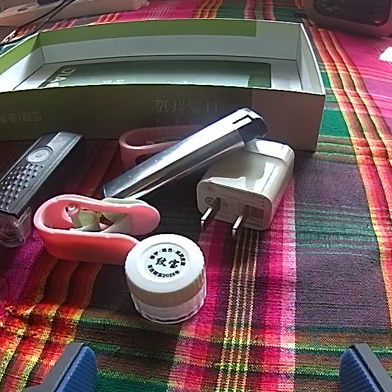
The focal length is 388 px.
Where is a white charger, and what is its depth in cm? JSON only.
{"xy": [249, 188], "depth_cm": 15.3}
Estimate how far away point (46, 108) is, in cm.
20.0
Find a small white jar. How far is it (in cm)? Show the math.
Position in the image: (166, 275)
Edges: (161, 233), (170, 323)
Span in pixels = √((170 - 161)² + (323 - 233)²) = 90 px
Physical span ≈ 3.1 cm
Distance from the camera = focal length · physical span / span in pixels = 388 · 3.1 / 90 = 13.4 cm
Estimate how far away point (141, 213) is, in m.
0.151
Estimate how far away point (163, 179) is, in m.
0.162
